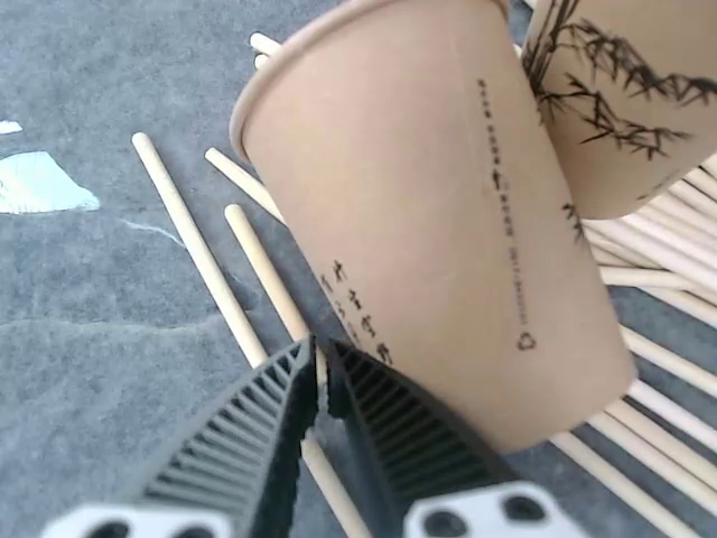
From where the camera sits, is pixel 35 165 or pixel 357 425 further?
pixel 35 165

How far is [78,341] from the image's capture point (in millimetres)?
154

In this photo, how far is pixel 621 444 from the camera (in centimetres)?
14.3

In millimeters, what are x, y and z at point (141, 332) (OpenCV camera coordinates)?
(-66, 19, 156)

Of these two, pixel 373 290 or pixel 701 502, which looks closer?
pixel 373 290

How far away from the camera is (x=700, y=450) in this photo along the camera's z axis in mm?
145

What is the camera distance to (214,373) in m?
0.153

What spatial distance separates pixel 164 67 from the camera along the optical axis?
0.181 metres

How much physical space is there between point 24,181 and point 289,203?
0.110m

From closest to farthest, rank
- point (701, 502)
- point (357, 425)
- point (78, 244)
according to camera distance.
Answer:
point (357, 425) → point (701, 502) → point (78, 244)

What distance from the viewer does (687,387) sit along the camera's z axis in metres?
0.149

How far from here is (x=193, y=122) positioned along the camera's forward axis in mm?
175

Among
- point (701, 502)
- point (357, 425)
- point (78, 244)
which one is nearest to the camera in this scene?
point (357, 425)

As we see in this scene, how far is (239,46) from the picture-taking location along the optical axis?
0.185 metres

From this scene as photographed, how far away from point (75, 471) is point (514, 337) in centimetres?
12.7

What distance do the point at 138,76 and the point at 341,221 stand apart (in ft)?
0.395

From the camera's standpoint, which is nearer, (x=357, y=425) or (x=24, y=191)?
(x=357, y=425)

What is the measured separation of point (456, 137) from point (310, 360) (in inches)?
2.32

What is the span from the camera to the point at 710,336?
0.513 feet

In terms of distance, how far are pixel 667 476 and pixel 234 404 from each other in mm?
121

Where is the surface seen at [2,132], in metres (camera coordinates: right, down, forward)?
(-0.121, -0.047, 0.171)

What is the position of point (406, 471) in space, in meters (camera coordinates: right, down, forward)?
(0.008, 0.033, 0.083)
